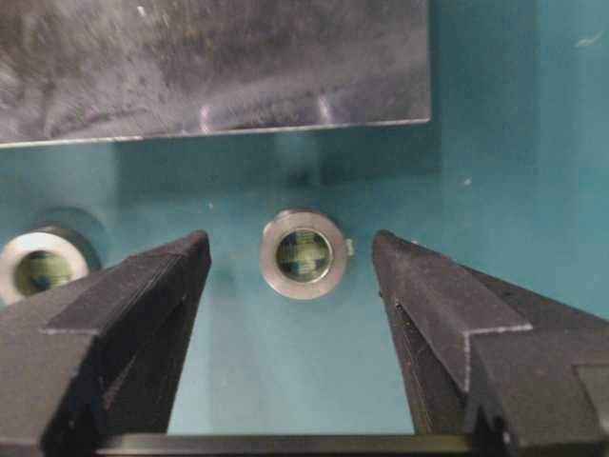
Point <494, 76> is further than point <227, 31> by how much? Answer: 0.031 meters
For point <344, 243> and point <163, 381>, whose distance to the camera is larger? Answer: point <344, 243>
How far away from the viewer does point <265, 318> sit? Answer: 0.185 meters
